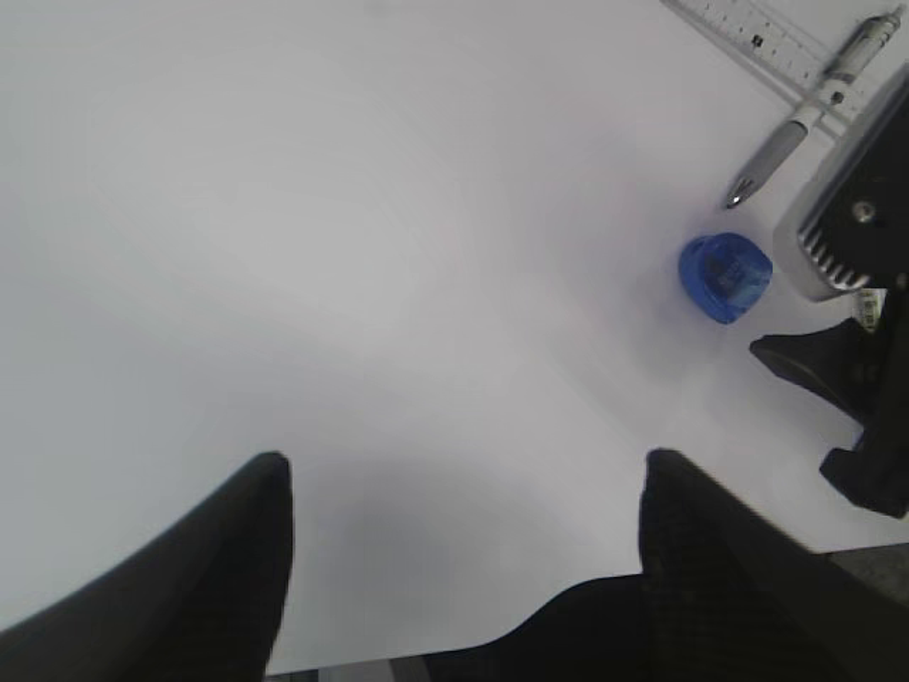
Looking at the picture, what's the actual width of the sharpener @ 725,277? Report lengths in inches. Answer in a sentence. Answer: The width across the sharpener @ 725,277 works out to 1.6 inches.
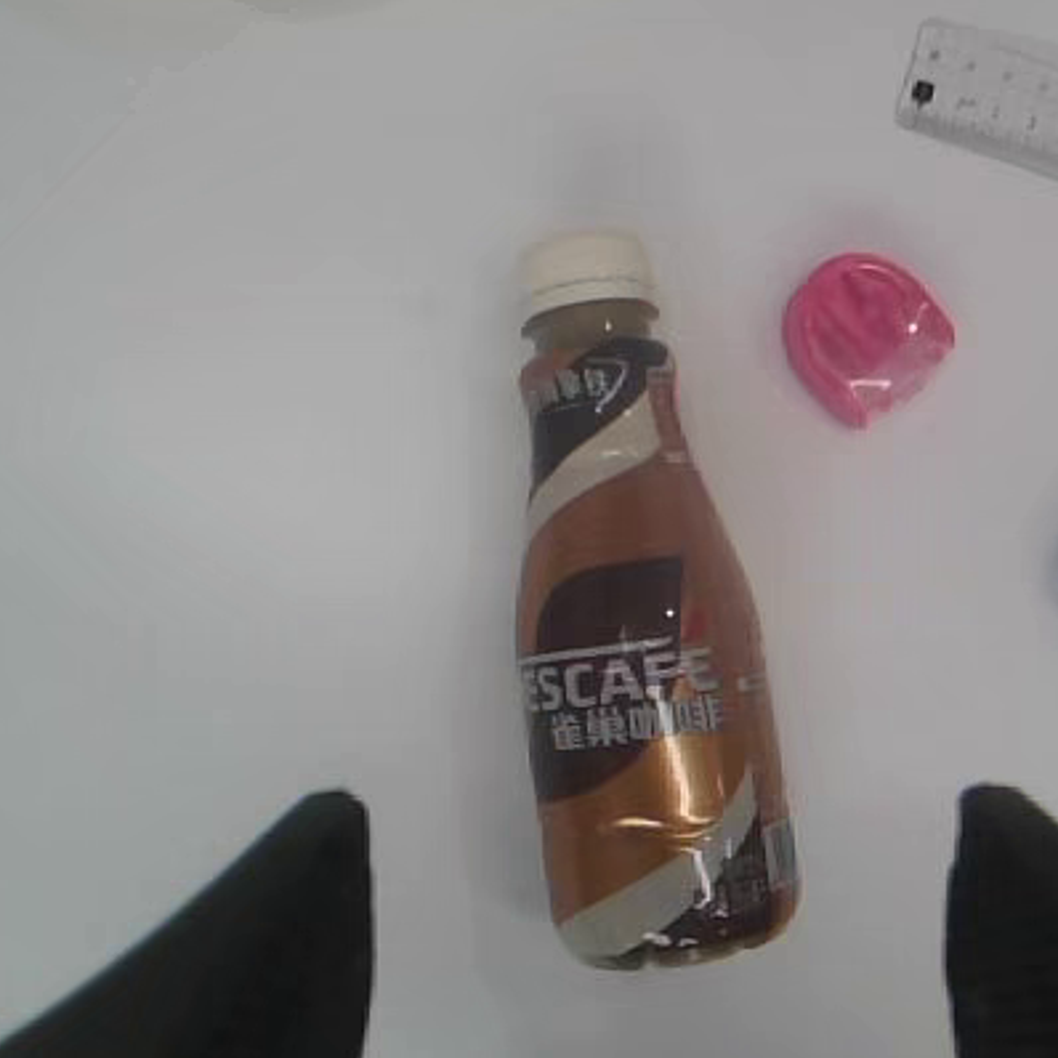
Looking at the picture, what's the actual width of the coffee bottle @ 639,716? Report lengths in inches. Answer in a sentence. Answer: The width across the coffee bottle @ 639,716 works out to 2.1 inches.
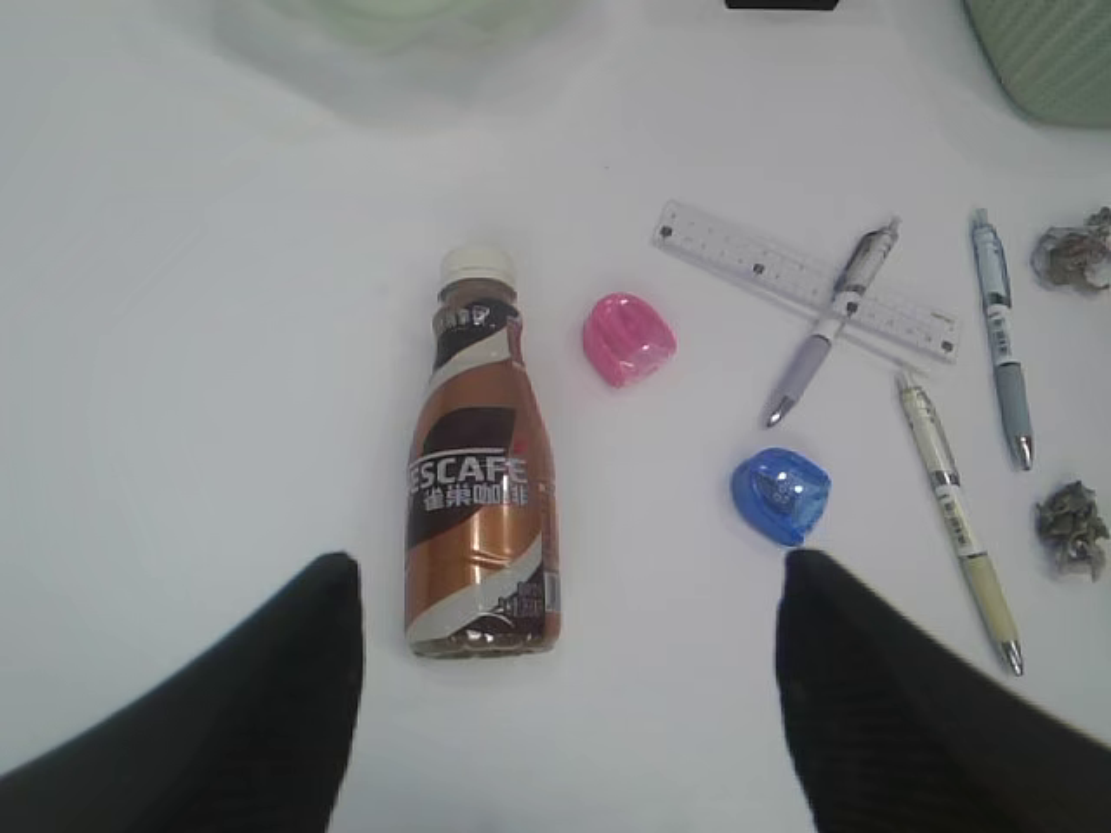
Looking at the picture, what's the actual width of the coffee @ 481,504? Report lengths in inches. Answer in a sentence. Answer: The width across the coffee @ 481,504 works out to 2.1 inches.
